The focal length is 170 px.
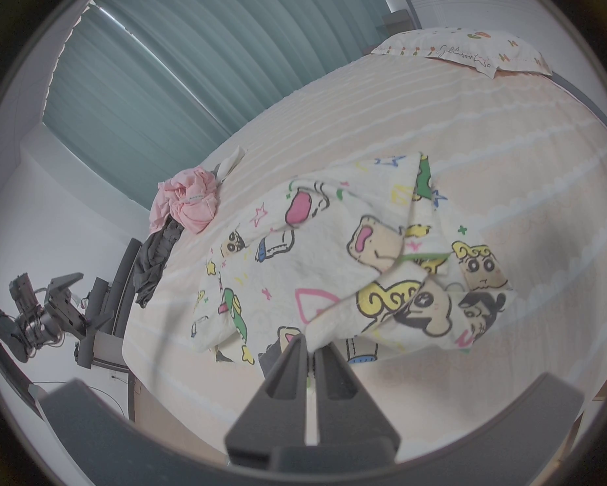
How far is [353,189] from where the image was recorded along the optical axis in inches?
4.42

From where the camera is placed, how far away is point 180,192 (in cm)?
43.6

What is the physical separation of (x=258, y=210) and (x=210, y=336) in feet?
0.432

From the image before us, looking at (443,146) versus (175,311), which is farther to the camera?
(175,311)

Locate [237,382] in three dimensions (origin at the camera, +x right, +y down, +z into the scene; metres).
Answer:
(-0.073, 0.151, 0.144)

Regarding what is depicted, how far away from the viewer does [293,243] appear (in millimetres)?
106

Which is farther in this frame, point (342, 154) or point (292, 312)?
point (342, 154)

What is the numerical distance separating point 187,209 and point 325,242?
413 millimetres

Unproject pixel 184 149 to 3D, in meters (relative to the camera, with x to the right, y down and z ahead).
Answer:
(-1.175, -0.925, 1.334)

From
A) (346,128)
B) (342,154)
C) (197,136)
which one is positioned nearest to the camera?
(342,154)

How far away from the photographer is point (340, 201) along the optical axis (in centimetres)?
10.1

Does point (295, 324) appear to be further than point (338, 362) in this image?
Yes

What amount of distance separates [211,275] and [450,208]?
0.878 ft

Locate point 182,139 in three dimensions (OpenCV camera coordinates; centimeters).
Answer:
(-114.6, -97.8, 125.4)

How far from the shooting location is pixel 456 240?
10.6cm

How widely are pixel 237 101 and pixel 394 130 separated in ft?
4.845

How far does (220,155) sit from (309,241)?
1.035 meters

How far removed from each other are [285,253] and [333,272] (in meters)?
0.034

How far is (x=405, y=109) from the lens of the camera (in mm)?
219

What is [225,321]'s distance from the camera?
0.468ft

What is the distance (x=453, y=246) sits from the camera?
10.5 cm

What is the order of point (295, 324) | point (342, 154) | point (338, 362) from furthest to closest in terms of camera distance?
point (342, 154)
point (295, 324)
point (338, 362)

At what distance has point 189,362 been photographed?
0.195m
